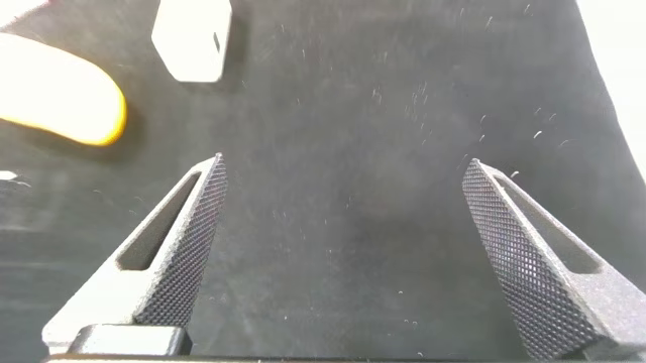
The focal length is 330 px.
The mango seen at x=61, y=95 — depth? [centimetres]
~22.2 cm.
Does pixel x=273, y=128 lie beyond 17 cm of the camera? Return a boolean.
True
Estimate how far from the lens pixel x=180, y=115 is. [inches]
~10.2 in.
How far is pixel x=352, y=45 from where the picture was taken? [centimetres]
~28.9 cm.
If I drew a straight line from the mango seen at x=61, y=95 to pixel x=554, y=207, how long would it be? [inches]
~14.1 in.
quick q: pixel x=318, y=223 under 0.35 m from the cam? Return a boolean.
True
